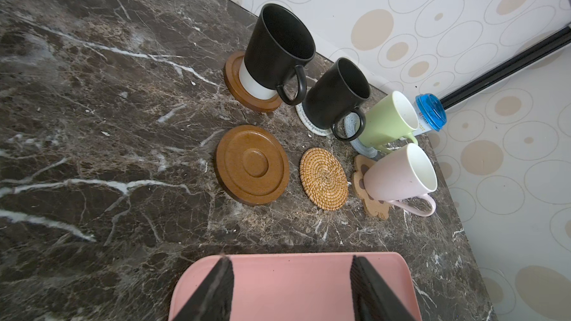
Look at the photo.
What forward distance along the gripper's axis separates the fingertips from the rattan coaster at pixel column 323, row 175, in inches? 9.8 inches
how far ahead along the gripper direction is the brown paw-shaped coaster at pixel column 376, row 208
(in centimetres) 25.9 centimetres
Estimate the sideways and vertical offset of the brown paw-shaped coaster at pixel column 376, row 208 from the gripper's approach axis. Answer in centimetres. 16.6 centimetres right, 19.2 centimetres down
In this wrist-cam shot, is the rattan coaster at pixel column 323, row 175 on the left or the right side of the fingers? right
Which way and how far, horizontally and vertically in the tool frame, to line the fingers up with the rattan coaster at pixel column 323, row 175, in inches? 2.3 inches right, 4.5 inches down
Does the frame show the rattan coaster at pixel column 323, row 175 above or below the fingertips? above
